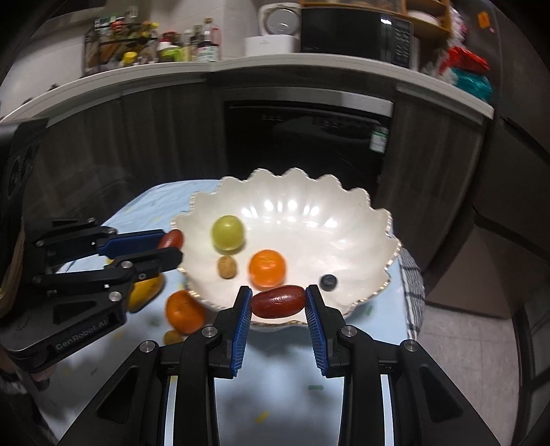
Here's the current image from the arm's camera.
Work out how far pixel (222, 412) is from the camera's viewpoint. 14 centimetres
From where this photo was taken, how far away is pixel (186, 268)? 21 centimetres
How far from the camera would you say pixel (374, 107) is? 50 centimetres
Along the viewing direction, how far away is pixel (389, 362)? 6 centimetres
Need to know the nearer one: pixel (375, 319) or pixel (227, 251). Pixel (375, 319)
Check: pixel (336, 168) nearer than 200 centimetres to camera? Yes
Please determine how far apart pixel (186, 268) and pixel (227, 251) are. 8 centimetres
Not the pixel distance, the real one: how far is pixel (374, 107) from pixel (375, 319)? 59 centimetres
